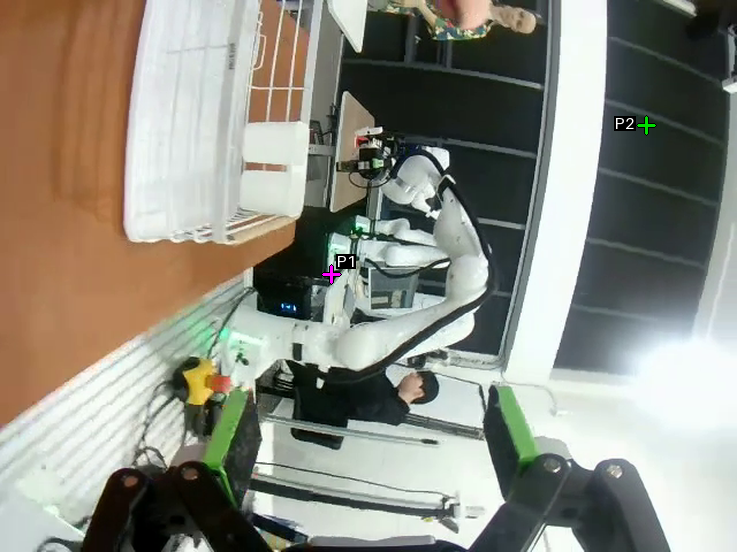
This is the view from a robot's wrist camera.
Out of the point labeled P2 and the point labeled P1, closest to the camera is the point labeled P1.
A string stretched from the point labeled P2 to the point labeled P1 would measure 4.27 meters.
